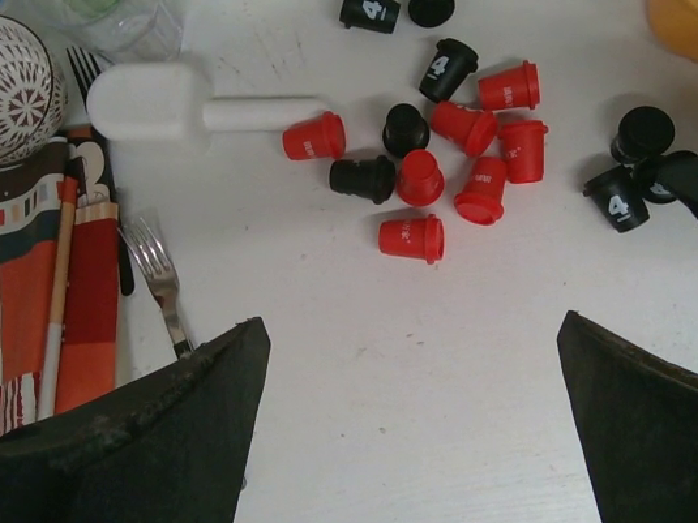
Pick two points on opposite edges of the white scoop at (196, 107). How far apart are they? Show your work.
Real span ≈ 16.9 cm
Edge pixels: (88, 97), (311, 118)
Span in the image = √((311 - 88)² + (118 - 97)²) = 224 px
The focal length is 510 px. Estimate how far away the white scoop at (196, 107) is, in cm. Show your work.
Distance = focal length × real span / span in the image = 510 × 16.9 / 224 = 38.5 cm
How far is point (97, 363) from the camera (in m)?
0.365
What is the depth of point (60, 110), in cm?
38.5
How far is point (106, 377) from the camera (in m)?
0.363
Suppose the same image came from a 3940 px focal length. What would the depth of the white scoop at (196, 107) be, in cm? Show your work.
Distance = focal length × real span / span in the image = 3940 × 16.9 / 224 = 297.3 cm
